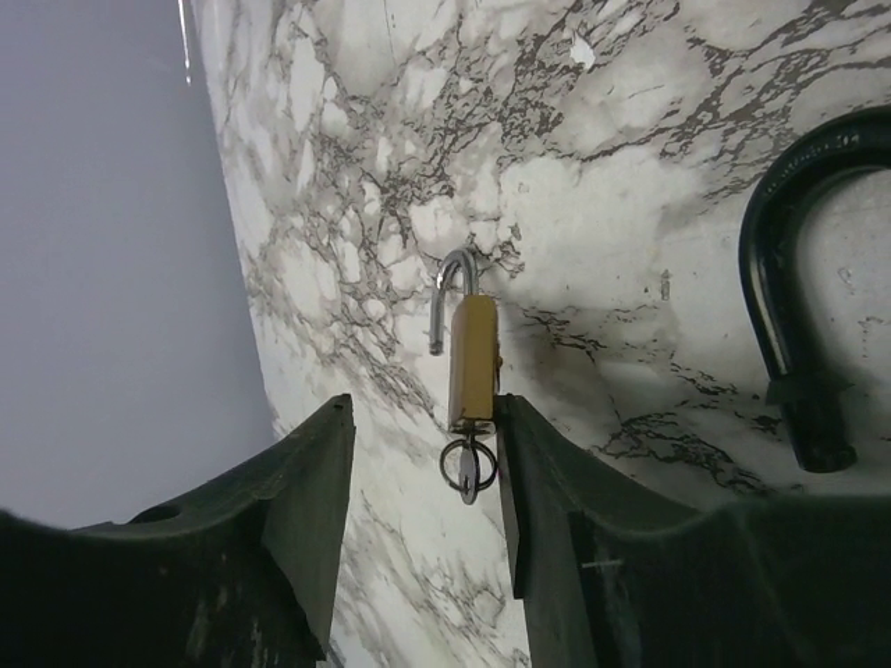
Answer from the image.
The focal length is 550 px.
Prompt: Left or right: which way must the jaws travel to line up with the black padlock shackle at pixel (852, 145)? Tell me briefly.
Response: Right, that's it.

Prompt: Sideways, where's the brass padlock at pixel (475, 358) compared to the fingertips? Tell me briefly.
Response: Around 13 millimetres to the right.

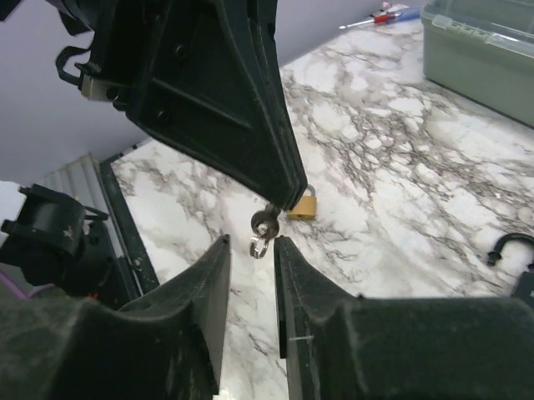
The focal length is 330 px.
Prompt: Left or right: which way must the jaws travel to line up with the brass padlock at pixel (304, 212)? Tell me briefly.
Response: Right, that's it.

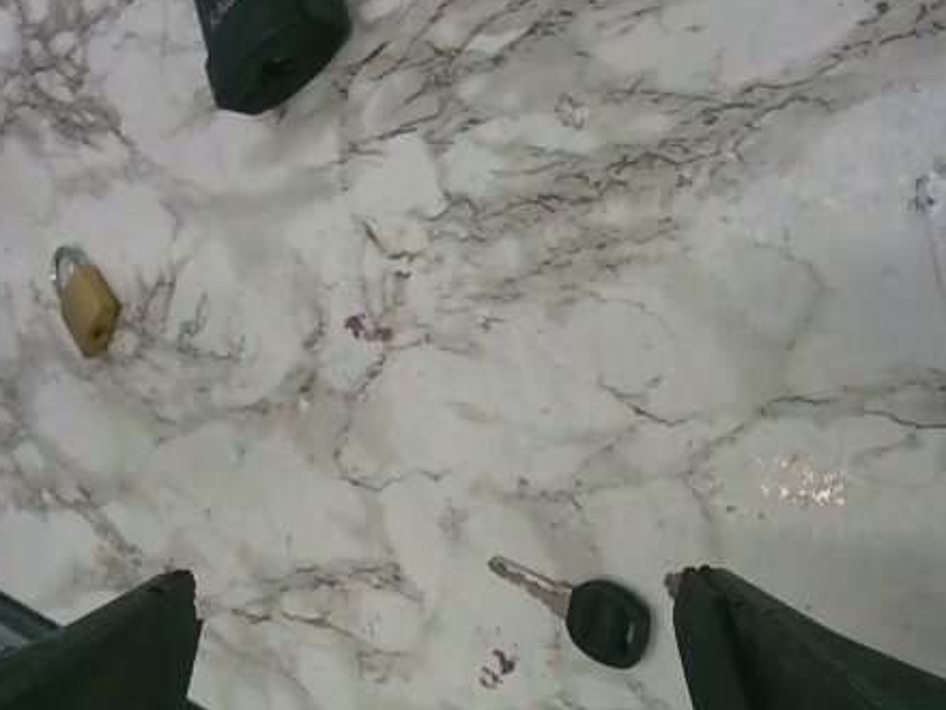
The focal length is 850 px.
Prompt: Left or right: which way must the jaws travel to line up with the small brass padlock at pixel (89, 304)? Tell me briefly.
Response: Left, that's it.

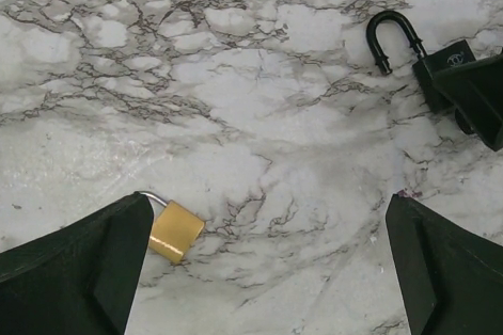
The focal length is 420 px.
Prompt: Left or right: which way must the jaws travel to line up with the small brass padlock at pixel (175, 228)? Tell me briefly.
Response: Left, that's it.

